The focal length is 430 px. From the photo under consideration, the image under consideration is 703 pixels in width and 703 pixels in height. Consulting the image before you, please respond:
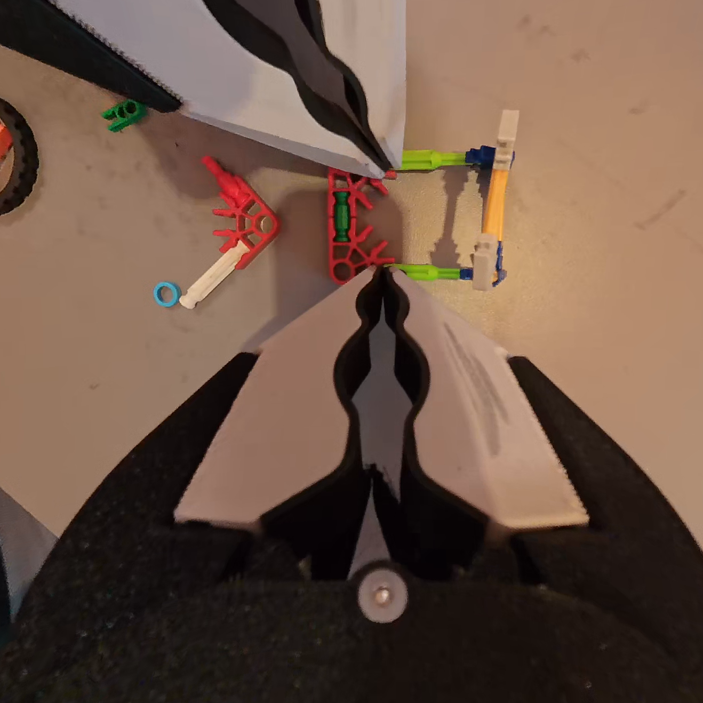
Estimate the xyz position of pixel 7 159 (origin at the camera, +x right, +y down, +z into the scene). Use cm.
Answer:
(-12.7, -7.3, 16.7)

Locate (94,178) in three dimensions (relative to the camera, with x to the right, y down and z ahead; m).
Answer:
(-0.094, -0.065, 0.165)

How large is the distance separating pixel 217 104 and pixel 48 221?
113mm

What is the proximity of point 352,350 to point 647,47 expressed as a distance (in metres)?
0.143

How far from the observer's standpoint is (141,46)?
83 mm

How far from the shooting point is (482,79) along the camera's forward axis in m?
0.138

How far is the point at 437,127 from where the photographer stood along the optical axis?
143 millimetres

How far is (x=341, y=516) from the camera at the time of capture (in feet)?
0.247

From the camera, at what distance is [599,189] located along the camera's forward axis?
5.51 inches

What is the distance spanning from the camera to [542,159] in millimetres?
141

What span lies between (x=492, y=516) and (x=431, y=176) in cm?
12.1

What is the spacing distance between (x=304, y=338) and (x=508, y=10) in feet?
0.431

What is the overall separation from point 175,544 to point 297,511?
0.056ft

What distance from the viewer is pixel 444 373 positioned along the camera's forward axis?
0.091m

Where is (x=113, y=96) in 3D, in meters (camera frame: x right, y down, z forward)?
(-0.084, -0.093, 0.157)

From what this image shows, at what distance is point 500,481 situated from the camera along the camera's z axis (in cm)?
6.9

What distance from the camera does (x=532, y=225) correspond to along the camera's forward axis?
5.74 inches
